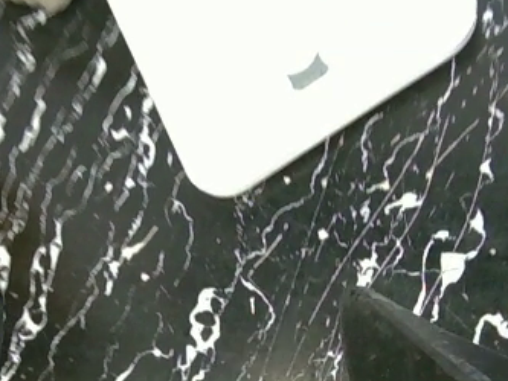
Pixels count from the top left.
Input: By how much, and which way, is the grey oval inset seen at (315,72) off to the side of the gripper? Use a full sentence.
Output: The arm's lateral step to align the jaws with the grey oval inset seen at (315,72) is 9.8cm to the right.
